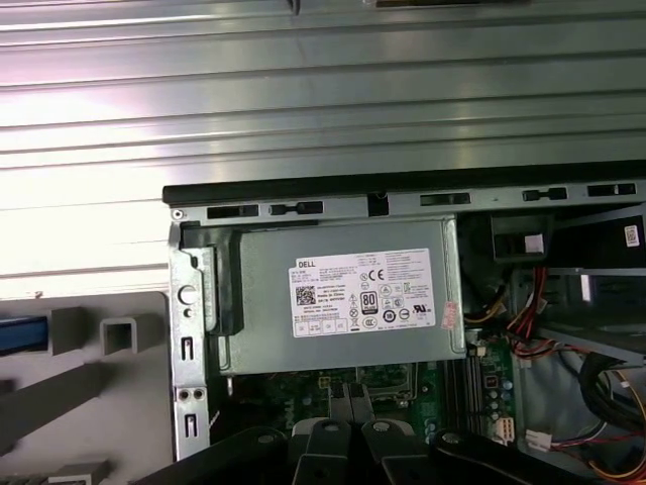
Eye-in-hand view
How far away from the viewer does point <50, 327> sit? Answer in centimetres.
32.4
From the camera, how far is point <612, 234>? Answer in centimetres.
25.1
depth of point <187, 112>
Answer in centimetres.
38.3
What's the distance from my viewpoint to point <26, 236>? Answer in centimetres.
37.3
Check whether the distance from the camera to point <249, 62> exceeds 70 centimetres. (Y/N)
N
